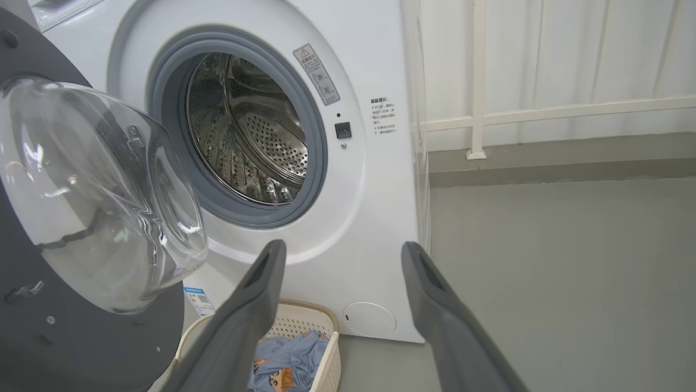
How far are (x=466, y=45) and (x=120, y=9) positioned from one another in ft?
3.29

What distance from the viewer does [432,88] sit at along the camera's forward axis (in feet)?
3.67

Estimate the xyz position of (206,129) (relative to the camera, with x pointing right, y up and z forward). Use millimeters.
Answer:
(-348, 163, 705)

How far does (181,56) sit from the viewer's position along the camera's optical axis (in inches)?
16.70

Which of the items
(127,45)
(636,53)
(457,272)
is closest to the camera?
(127,45)

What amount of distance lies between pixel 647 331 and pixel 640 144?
33.26 inches

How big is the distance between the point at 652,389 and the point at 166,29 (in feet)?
3.03

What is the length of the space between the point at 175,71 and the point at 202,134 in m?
0.26

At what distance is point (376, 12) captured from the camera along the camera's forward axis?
326 mm

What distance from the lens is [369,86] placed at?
36.5 centimetres

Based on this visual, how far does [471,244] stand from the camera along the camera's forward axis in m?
0.85

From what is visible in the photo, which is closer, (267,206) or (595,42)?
(267,206)

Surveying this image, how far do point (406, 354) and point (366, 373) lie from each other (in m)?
0.09

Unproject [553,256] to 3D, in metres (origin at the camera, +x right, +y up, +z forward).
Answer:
(0.520, -0.155, 0.753)

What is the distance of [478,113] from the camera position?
108.9cm

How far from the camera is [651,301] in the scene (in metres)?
0.58

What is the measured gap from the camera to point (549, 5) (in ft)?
3.03

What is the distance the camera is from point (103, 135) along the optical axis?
0.28 m

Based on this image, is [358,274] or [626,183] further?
[626,183]

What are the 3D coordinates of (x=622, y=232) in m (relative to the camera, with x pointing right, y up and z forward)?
(0.726, -0.098, 0.783)

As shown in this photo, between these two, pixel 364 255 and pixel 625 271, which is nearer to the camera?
pixel 364 255

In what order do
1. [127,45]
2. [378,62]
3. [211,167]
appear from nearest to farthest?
1. [378,62]
2. [127,45]
3. [211,167]

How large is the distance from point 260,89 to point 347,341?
0.63 meters
